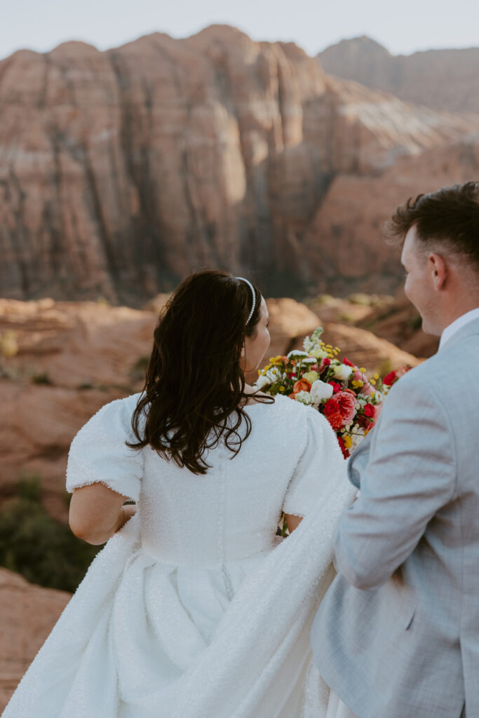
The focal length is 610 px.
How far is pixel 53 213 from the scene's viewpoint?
29359mm

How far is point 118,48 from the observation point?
3228 centimetres

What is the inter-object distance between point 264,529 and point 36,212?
29.8 metres

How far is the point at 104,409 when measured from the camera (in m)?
1.78

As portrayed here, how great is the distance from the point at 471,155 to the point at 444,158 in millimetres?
1208

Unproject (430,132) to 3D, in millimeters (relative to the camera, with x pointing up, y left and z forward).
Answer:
(13343, -11254, 36281)

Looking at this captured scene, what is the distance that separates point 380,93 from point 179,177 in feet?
51.7

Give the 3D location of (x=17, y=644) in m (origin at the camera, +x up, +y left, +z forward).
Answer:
(-2.06, 1.60, 4.43)

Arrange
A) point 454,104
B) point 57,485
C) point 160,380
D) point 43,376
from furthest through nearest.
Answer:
point 454,104
point 43,376
point 57,485
point 160,380

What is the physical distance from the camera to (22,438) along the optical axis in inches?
415

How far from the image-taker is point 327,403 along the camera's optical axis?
7.75 ft

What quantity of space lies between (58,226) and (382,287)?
1587 centimetres

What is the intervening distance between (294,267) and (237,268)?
11.8 feet

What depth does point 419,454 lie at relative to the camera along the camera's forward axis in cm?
112

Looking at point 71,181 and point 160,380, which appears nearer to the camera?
point 160,380

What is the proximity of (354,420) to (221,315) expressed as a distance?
105cm

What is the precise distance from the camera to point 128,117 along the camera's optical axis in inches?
1201

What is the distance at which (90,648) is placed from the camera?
179 centimetres

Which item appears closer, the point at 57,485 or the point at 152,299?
the point at 57,485

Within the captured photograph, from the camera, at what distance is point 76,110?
2953 cm

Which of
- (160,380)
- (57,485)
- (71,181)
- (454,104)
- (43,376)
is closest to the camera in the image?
(160,380)

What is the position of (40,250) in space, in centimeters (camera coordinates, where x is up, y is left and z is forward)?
(515, 947, 2925)

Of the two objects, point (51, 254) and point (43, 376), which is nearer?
point (43, 376)
